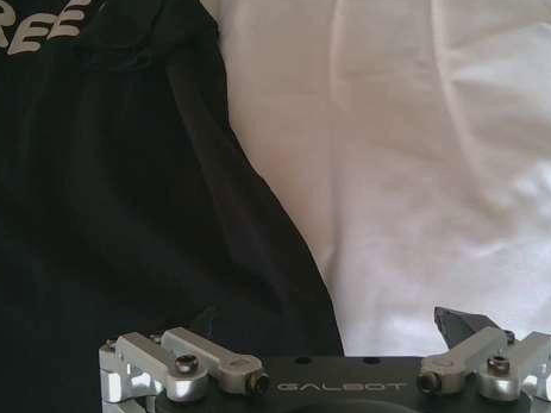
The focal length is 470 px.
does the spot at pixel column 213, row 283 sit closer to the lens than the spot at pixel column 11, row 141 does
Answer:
yes
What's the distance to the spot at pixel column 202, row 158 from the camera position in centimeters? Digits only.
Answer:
29.5
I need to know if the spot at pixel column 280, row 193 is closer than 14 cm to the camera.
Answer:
no
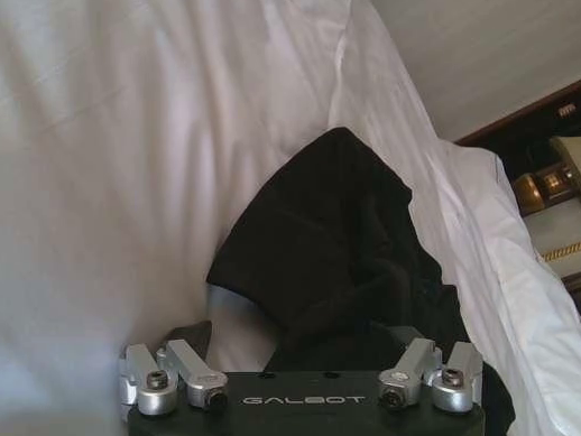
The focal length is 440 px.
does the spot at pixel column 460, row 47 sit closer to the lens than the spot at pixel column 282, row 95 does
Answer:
no
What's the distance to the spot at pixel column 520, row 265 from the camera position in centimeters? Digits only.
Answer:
110.3
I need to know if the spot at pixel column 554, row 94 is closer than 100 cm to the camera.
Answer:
no
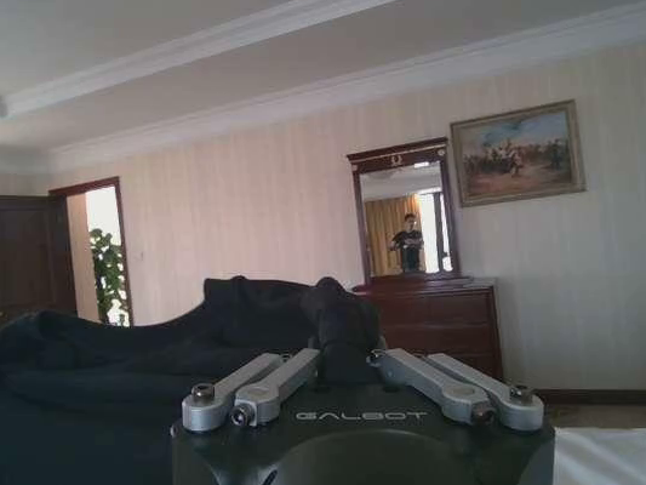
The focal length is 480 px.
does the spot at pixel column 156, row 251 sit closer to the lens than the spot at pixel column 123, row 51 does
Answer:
no
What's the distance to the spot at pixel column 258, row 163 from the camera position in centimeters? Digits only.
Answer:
394.1
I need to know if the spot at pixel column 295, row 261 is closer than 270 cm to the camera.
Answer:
no
